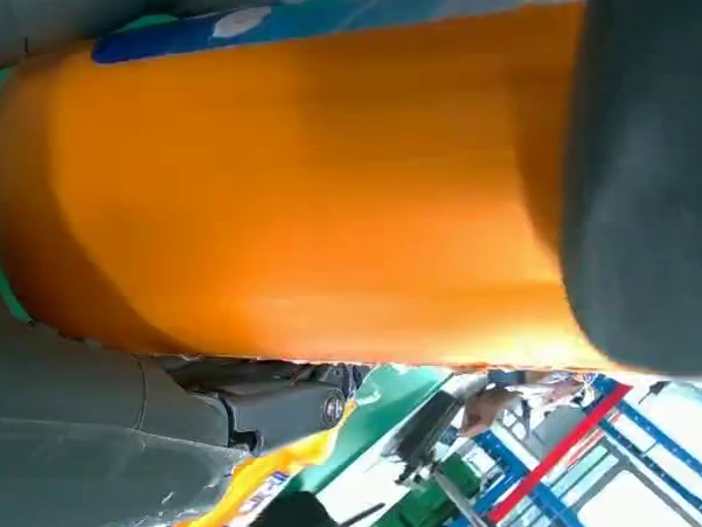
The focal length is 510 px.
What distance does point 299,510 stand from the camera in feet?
2.208

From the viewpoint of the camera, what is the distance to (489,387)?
1050mm

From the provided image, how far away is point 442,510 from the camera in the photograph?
2.506m

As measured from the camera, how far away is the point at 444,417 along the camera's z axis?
857 mm

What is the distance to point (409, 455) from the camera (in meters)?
0.848

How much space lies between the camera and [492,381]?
1.037m
